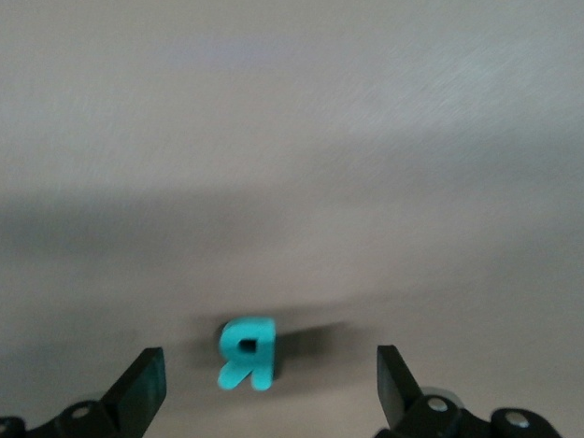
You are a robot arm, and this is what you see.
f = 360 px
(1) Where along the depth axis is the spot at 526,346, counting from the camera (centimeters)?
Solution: About 18.1 cm.
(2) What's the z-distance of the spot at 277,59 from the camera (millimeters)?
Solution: About 157 mm.
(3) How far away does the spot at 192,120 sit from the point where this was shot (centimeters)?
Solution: Roughly 16.1 cm.
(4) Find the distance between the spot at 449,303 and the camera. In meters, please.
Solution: Looks like 0.176 m.
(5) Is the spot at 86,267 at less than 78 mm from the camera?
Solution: no
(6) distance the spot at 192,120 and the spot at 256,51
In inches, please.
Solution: Approximately 1.6 in.
